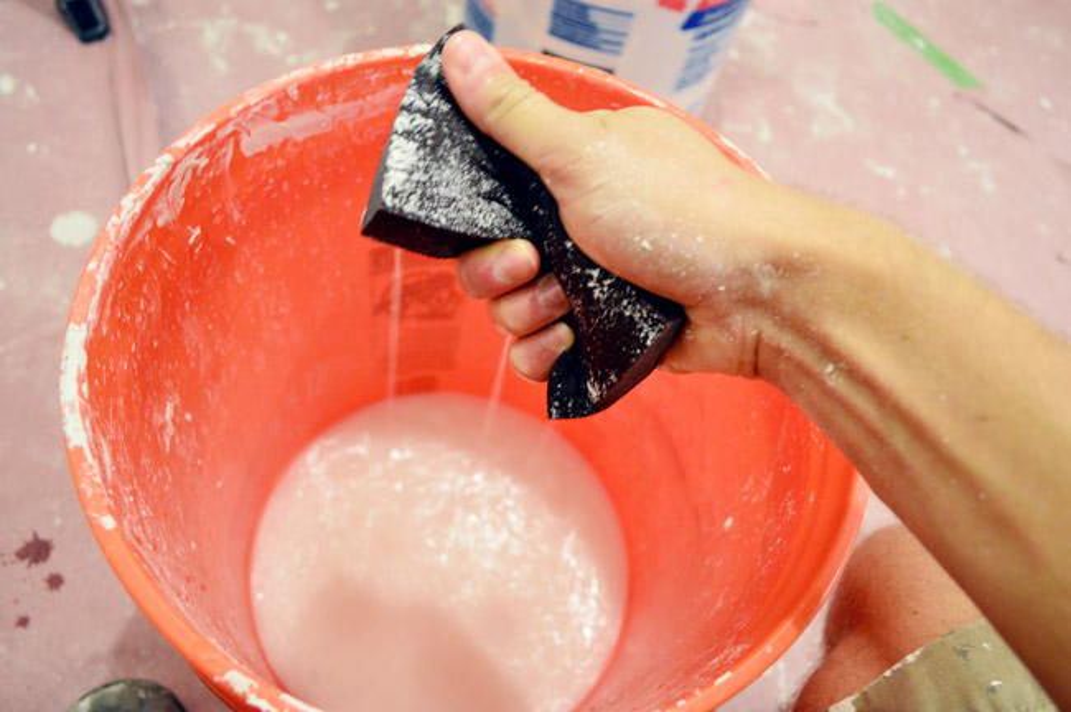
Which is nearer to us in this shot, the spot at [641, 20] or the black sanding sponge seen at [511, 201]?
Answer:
The black sanding sponge seen at [511, 201]
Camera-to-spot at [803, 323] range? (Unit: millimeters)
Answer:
303 mm
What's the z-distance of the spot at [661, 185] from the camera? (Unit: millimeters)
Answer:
301 mm
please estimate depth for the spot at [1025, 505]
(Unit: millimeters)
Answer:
267 mm
